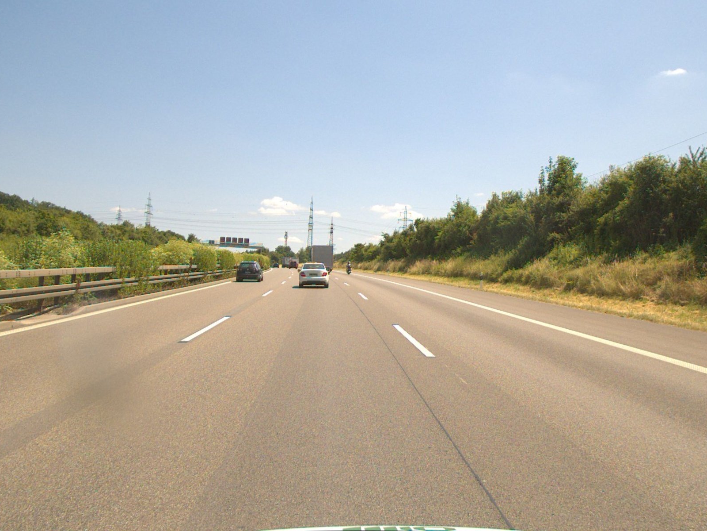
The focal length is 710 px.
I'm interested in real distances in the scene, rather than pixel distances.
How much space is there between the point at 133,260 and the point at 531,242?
34.7m

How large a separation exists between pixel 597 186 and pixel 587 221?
101 inches

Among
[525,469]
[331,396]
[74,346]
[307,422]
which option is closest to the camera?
[525,469]

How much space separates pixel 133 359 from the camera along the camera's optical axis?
434 inches

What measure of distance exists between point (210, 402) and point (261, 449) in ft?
6.62

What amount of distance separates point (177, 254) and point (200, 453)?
36928 mm

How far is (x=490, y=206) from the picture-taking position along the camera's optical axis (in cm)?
6876

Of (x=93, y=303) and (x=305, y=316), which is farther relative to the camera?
(x=93, y=303)

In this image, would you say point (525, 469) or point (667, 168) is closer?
point (525, 469)

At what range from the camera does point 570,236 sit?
154ft

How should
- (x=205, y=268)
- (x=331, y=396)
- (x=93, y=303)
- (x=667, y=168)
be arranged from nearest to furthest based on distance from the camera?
(x=331, y=396) < (x=93, y=303) < (x=667, y=168) < (x=205, y=268)

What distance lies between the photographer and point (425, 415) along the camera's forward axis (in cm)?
721

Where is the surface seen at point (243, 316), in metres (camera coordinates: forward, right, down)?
(19.67, -3.02, 1.34)

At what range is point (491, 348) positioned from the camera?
13011mm

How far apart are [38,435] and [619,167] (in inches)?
1702

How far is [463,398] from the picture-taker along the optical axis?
321 inches

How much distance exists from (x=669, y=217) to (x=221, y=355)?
26625 millimetres

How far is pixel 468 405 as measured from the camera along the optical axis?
25.3ft

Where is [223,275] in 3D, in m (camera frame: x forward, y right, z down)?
(54.90, -9.94, 0.76)

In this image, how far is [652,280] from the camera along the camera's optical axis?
2916 centimetres

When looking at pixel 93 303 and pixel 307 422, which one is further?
pixel 93 303

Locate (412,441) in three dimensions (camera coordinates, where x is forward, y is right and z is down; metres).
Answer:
(6.21, 0.51, 1.46)

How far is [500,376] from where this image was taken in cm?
989
